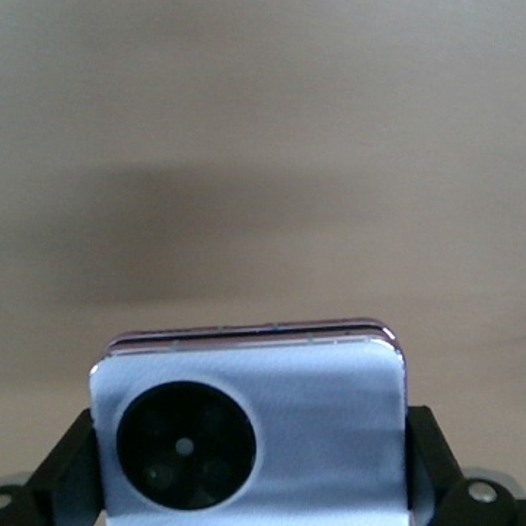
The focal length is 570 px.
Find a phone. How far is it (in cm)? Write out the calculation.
Location: (251, 440)
Opposite edges: (100, 449), (404, 440)
Apparent size = sqrt((404 - 100)^2 + (449 - 440)^2) = 304 px
Physical size ≈ 7.2 cm
Depth = focal length * physical size / apparent size = 570 * 7.2 / 304 = 13.5 cm
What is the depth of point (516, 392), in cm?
40.1
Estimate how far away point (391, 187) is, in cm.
34.1
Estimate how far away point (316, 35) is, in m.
0.307
